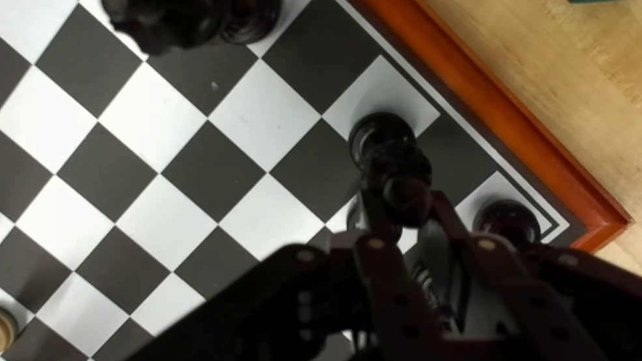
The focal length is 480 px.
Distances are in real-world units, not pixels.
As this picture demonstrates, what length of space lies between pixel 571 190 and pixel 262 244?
0.518 feet

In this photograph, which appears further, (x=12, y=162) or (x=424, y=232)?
(x=12, y=162)

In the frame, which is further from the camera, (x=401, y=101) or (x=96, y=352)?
(x=96, y=352)

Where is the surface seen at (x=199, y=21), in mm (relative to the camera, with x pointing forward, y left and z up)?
(119, 30, 40)

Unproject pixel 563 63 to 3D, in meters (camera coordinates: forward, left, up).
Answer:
(0.235, -0.119, 0.057)

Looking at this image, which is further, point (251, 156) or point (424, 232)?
point (251, 156)

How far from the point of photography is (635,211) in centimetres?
25.6

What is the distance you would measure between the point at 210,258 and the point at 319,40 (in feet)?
0.418

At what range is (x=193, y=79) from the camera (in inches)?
8.98

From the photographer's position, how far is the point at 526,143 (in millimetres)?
231

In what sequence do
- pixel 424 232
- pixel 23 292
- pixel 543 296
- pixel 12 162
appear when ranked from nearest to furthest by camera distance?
pixel 543 296, pixel 424 232, pixel 12 162, pixel 23 292

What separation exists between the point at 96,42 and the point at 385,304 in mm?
199

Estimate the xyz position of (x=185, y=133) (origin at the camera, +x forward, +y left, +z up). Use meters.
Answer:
(0.237, 0.067, 0.023)

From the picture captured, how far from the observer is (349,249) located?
0.437 ft

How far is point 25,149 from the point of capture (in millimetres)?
245

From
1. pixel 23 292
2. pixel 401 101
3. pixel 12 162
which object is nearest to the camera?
pixel 401 101

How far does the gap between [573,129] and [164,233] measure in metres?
0.219

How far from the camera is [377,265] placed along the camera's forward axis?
11.5cm

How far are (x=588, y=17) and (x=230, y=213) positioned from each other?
0.199 metres

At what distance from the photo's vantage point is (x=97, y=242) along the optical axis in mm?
259

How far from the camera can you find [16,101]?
9.33 inches

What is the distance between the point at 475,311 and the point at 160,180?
0.574ft

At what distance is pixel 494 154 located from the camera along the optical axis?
23.1cm
